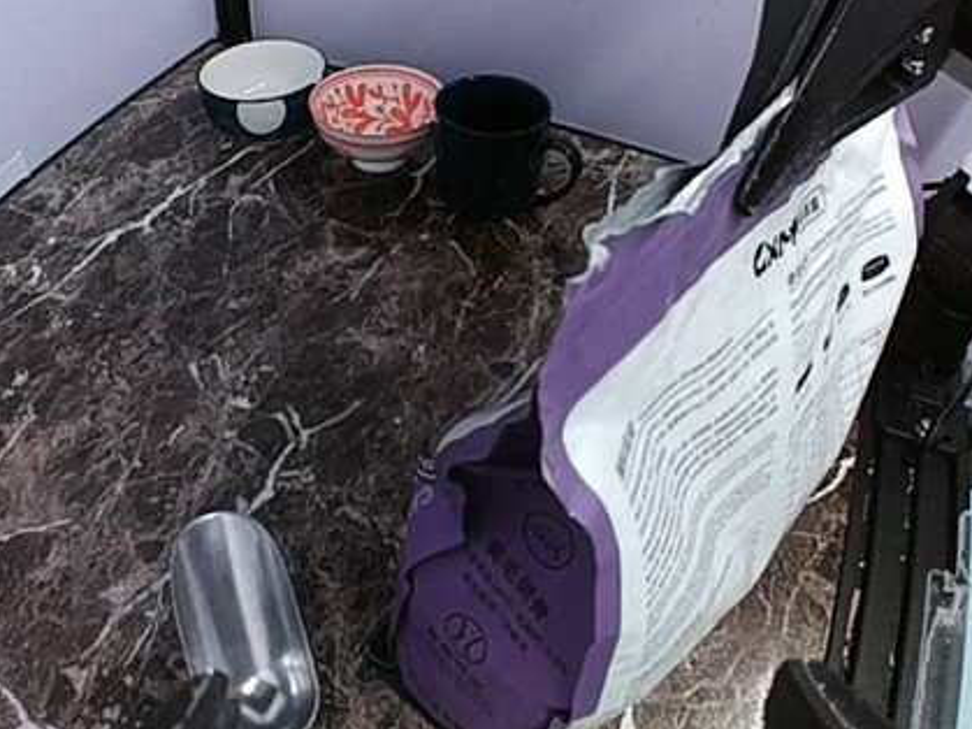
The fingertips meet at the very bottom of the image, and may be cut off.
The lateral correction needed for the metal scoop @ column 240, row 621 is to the left.
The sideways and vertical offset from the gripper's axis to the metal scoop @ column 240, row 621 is 118 mm left and 185 mm down.
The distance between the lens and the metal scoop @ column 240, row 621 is 333 mm.
